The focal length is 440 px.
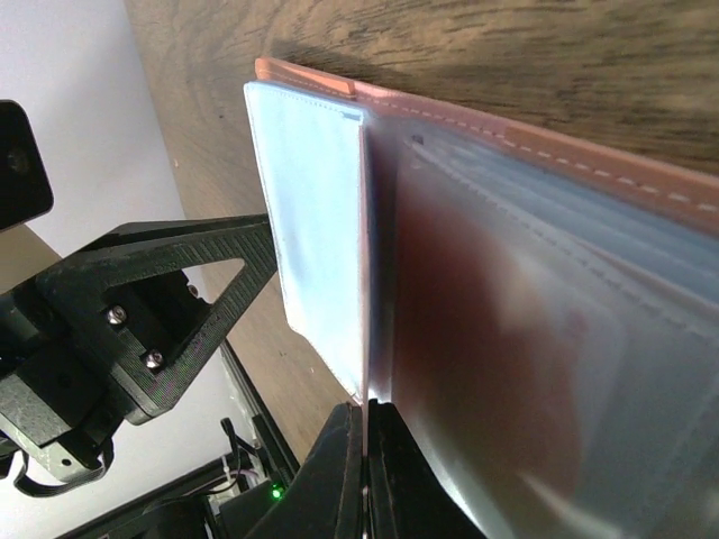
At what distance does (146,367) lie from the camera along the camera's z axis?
0.16 meters

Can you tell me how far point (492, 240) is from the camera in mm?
74

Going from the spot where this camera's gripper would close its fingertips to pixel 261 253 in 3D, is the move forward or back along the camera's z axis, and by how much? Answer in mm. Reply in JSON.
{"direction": "forward", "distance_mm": 68}

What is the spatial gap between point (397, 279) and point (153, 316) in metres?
0.11

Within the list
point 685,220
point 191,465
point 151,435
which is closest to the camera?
point 685,220

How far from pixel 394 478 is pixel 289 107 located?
93mm

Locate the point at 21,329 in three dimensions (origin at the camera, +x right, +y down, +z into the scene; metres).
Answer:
(-0.107, 0.019, 0.139)

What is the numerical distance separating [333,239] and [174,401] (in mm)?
99

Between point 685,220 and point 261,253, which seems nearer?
point 685,220

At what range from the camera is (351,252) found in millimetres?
114

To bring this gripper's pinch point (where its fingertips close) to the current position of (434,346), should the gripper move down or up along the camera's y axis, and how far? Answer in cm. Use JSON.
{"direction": "up", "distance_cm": 1.8}

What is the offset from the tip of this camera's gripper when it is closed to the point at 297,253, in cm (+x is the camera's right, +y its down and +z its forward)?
(-2.1, -4.0, 4.9)

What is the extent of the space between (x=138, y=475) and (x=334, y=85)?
0.77m

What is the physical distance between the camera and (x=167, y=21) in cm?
26.3

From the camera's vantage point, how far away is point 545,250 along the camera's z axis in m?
0.07

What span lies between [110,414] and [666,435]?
0.581ft

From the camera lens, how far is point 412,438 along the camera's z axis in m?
0.07

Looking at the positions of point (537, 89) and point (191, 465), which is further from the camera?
point (191, 465)

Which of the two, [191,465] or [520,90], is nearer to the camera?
[520,90]

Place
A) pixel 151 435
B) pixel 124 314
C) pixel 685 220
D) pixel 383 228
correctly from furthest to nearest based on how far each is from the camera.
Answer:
pixel 151 435
pixel 124 314
pixel 383 228
pixel 685 220

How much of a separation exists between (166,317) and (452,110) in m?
0.16

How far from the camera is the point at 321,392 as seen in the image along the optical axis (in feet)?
0.72

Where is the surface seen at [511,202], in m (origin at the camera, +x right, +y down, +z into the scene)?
(0.024, -0.011, 0.069)

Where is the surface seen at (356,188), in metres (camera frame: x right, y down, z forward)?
(0.000, -0.019, 0.102)

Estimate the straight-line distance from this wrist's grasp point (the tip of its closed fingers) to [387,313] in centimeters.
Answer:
2.8

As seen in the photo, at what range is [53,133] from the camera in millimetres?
466

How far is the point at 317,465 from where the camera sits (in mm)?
64
